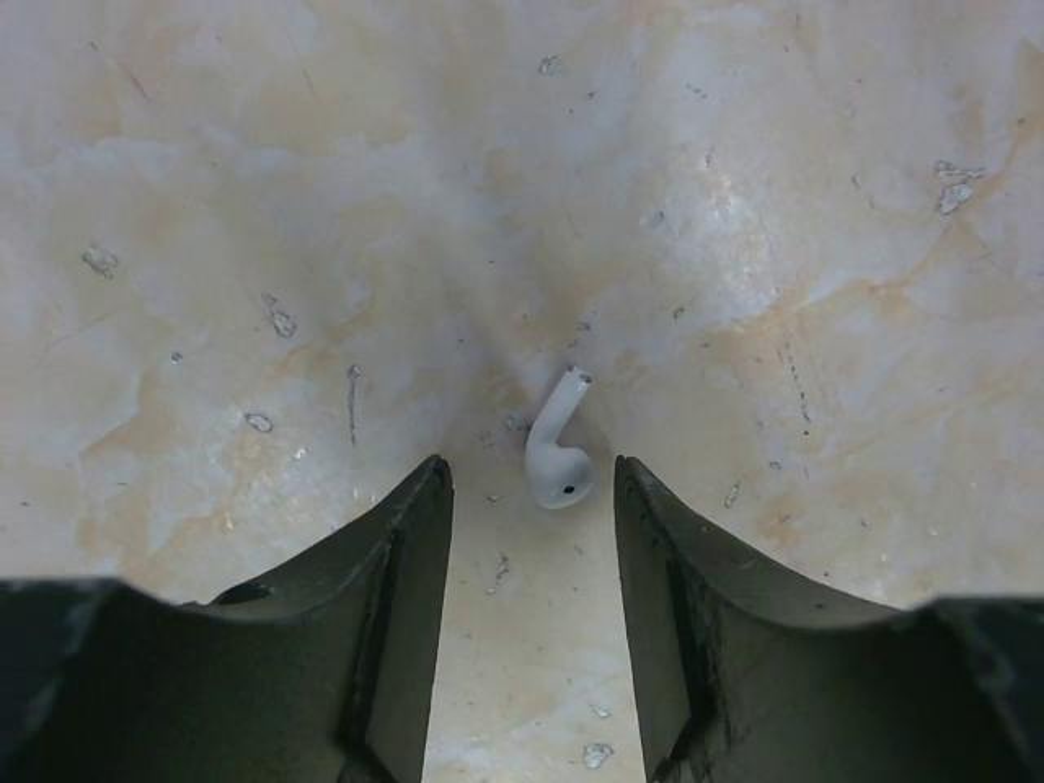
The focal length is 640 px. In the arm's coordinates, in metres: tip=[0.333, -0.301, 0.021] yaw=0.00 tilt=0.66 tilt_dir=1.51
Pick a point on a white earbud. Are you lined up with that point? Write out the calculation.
White earbud: at (560, 472)
Where the gripper would land if it went straight down: (534, 474)
Error right in the image ≈ 0.006 m
Error up in the image ≈ 0.002 m
Image right, in the arm's axes = (cos(yaw), sin(yaw)) = (cos(0.00), sin(0.00)) = (1.000, 0.000)
Image up, in the arm's axes = (-sin(yaw), cos(yaw)) = (0.000, 1.000)
Move = error right × image right + error up × image up = 0.006 × (1.000, 0.000) + 0.002 × (0.000, 1.000) = (0.006, 0.002) m
Target = tip + move = (0.333, -0.301) + (0.006, 0.002) = (0.339, -0.299) m
Length of the move = √(0.006² + 0.002²) = 0.006 m
Lined up (within 0.02 m)? 0.006 < 0.02, so yes
